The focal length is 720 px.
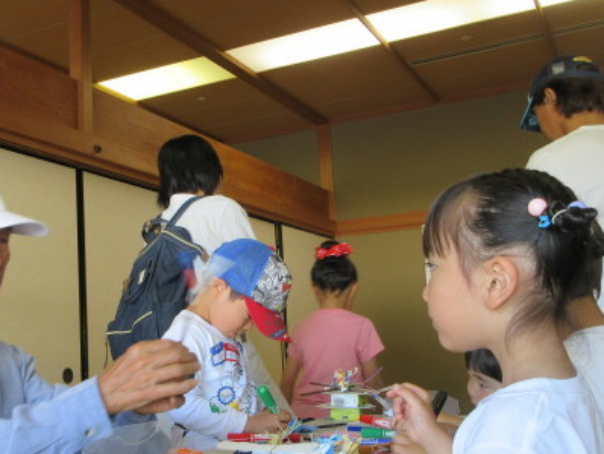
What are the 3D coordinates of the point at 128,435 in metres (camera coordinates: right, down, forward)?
(-0.31, 0.37, 1.25)

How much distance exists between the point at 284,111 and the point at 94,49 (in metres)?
1.87

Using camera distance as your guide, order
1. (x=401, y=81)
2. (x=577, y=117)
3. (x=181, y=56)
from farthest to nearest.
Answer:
1. (x=401, y=81)
2. (x=181, y=56)
3. (x=577, y=117)

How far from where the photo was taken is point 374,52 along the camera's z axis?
16.0ft

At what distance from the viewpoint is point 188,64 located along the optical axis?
15.7 ft

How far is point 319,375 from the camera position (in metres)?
3.21

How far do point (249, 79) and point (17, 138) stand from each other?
242 cm

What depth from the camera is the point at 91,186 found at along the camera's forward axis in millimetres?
3351

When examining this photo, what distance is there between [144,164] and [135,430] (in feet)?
8.20

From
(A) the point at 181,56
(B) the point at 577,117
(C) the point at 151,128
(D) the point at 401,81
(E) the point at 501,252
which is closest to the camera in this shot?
(E) the point at 501,252

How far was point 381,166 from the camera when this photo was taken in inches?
243

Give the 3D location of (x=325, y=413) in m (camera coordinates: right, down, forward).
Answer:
(0.09, 0.75, 2.86)

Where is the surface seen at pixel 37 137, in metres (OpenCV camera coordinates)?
(-1.11, -0.37, 2.95)

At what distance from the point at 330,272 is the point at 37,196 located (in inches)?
55.2

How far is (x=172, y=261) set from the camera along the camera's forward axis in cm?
223

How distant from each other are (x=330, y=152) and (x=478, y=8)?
2144mm

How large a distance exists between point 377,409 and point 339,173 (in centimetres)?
412

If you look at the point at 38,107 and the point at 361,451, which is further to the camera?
the point at 38,107

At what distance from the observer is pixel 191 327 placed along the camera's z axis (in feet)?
6.77

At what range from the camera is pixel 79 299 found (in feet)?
10.4

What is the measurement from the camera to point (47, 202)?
307 centimetres

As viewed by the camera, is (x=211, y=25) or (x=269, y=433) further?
(x=211, y=25)

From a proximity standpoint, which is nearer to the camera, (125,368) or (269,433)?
(125,368)
